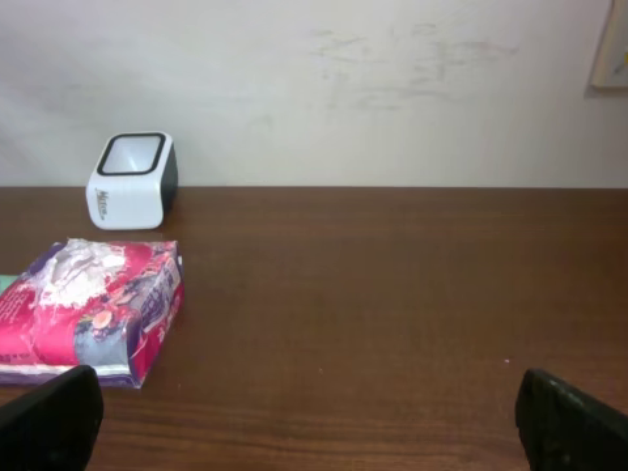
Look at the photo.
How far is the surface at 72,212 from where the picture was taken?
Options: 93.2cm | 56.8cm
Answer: 56.8cm
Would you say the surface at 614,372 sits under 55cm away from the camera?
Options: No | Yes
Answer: Yes
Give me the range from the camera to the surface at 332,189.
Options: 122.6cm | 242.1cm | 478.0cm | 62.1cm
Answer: 62.1cm
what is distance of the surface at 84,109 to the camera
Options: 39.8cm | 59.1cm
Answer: 59.1cm
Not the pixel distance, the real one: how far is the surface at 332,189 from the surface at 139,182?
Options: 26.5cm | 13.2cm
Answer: 26.5cm
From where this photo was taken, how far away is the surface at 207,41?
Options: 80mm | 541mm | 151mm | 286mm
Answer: 541mm
